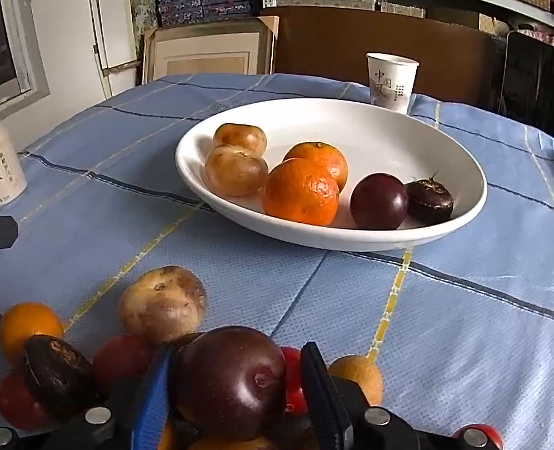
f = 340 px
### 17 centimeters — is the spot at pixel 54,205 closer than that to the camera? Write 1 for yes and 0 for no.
0

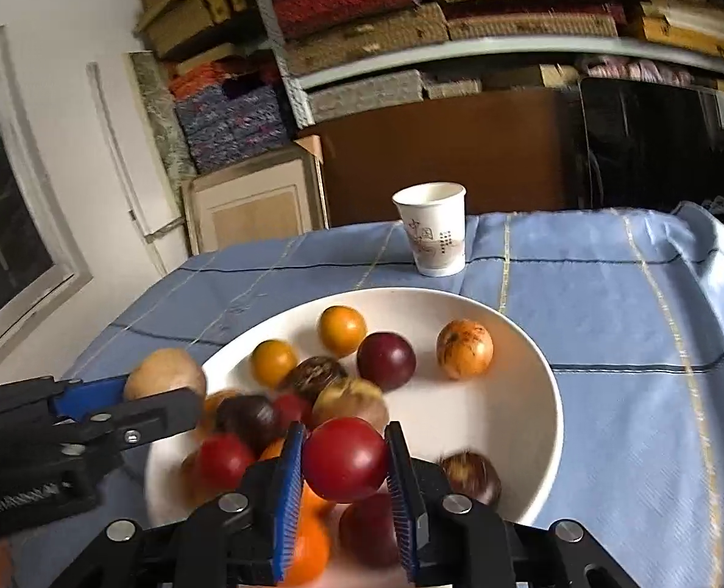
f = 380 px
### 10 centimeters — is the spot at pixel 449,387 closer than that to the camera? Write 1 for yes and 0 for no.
0

